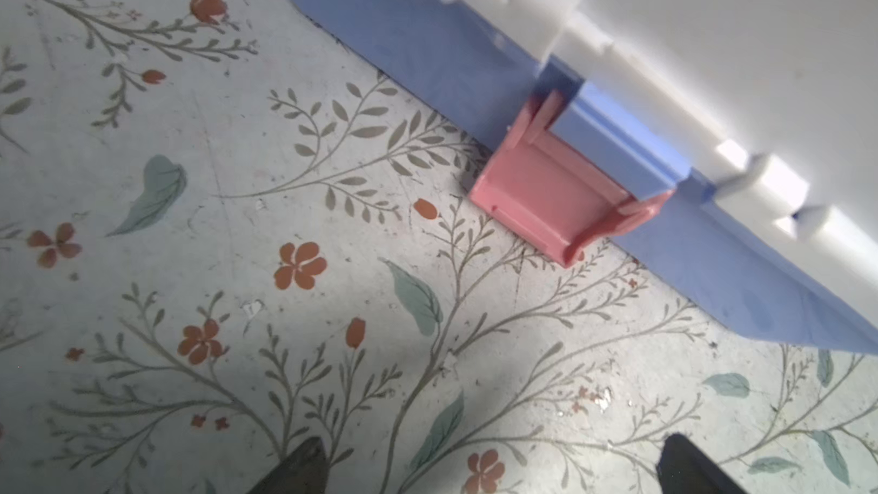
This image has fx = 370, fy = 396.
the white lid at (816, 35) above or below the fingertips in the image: above
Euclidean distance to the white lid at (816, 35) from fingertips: 4.1 in
